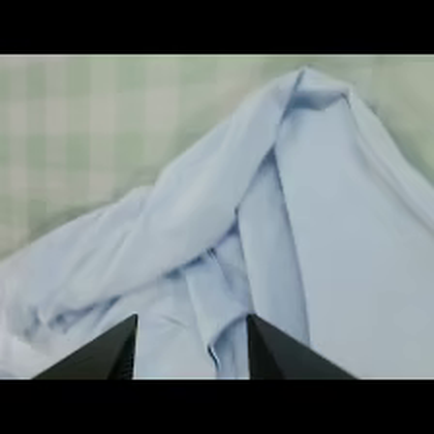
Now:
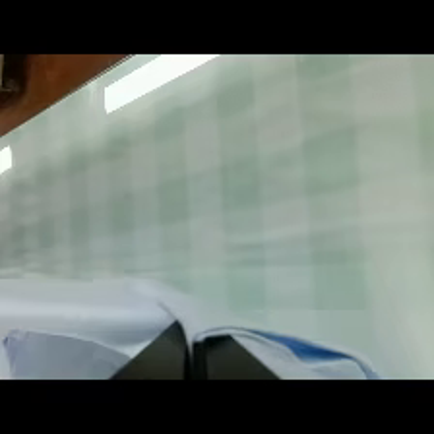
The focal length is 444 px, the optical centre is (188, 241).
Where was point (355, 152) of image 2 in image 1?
out of view
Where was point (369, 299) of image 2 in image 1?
out of view
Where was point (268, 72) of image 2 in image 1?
out of view
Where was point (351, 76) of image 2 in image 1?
out of view
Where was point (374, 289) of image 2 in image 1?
out of view
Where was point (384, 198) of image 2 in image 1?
out of view
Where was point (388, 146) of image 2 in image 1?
out of view
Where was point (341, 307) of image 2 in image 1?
out of view
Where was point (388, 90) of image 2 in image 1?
out of view
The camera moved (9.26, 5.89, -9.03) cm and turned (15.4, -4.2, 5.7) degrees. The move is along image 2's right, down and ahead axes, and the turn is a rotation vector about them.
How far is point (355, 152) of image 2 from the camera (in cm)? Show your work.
Match in image 1: out of view, so can't triangulate
Estimated depth ~ 31.5 cm
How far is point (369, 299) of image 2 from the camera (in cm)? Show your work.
Match in image 1: out of view, so can't triangulate
Estimated depth ~ 30.4 cm
